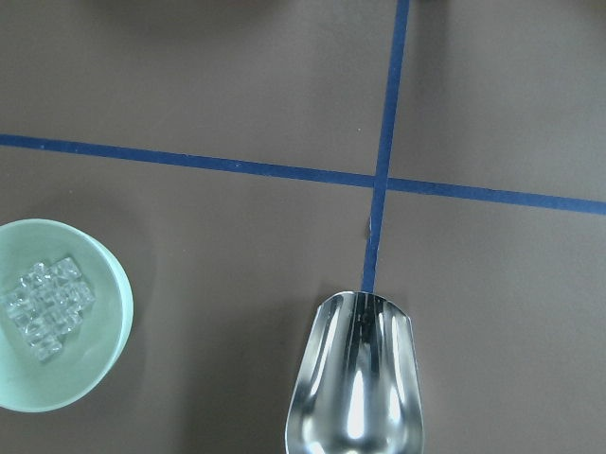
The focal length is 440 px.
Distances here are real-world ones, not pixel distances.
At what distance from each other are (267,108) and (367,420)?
0.26m

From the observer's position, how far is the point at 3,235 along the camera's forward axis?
338 millimetres

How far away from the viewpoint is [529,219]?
1.142 ft

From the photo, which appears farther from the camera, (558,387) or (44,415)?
(44,415)

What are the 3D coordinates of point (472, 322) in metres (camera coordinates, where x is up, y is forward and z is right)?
(-0.076, 0.346, 0.133)

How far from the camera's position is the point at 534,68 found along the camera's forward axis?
354 millimetres

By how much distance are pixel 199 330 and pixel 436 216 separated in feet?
0.70

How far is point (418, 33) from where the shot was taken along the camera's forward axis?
0.36m

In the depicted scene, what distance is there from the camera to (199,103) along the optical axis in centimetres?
36.9

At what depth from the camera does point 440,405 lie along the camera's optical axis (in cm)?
34.6

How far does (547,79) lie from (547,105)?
2.1cm

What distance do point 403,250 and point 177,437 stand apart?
238 millimetres

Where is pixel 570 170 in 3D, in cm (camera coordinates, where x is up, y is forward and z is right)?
(4.4, 34.8, 21.2)

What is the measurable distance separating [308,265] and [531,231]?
7.08 inches

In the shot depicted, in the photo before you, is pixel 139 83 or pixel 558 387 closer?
pixel 558 387

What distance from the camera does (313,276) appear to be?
13.99 inches

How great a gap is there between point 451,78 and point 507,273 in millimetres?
164

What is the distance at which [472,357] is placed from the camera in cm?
34.5

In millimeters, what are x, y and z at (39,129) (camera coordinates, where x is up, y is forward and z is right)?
(83, 376, -228)

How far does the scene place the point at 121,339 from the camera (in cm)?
32.7
